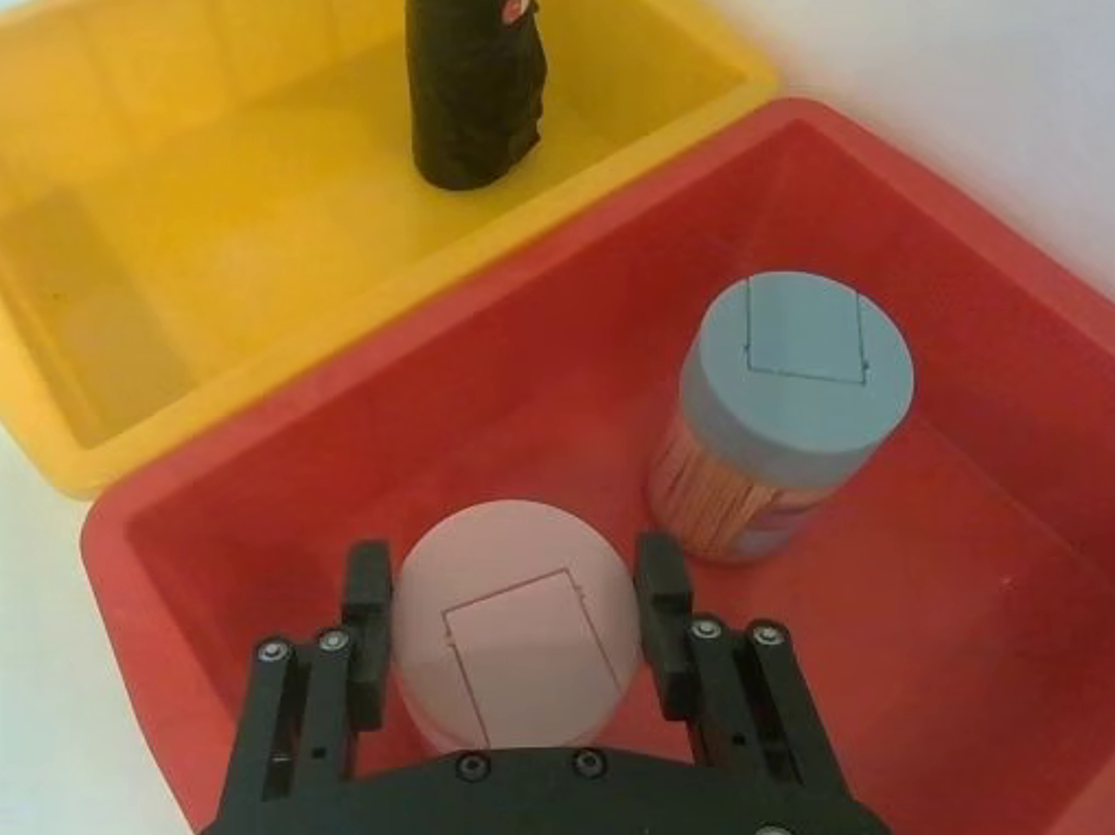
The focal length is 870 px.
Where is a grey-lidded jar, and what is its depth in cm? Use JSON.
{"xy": [796, 386], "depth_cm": 19.6}
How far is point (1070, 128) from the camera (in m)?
0.23
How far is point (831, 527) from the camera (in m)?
0.27
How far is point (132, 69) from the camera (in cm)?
31.8
